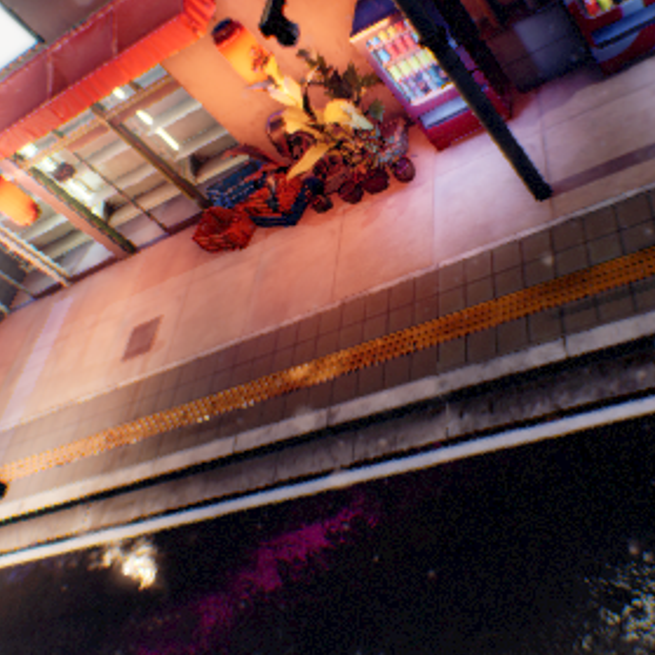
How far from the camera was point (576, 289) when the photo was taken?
7.21m

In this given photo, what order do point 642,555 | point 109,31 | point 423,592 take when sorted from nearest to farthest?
point 642,555 < point 423,592 < point 109,31

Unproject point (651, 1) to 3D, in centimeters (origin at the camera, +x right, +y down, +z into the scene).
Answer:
(358, -360, 763)

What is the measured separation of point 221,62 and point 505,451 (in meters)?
6.43

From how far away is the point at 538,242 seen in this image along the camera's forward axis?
783 centimetres

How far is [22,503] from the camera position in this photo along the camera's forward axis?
452 inches

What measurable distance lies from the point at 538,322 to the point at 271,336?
3820 millimetres

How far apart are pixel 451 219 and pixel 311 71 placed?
9.89 ft

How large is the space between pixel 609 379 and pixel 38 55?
8.66 metres

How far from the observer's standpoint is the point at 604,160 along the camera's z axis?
7.85m

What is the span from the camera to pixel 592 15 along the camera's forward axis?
26.0 ft

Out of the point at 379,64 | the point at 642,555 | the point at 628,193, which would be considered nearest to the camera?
the point at 642,555

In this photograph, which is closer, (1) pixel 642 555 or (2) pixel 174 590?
(1) pixel 642 555

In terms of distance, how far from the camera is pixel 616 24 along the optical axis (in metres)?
7.97

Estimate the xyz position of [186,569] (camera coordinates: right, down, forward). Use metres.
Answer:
(-1.52, 2.58, 8.93)

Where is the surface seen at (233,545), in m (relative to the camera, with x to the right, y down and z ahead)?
(-0.98, 2.27, 8.65)

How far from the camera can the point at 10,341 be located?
49.7ft

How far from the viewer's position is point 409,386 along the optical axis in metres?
7.94

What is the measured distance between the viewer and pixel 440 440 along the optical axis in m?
7.61

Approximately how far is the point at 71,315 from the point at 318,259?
19.6ft

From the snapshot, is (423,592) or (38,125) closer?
(423,592)

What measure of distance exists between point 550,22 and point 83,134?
726cm

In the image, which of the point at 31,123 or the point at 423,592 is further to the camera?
the point at 31,123
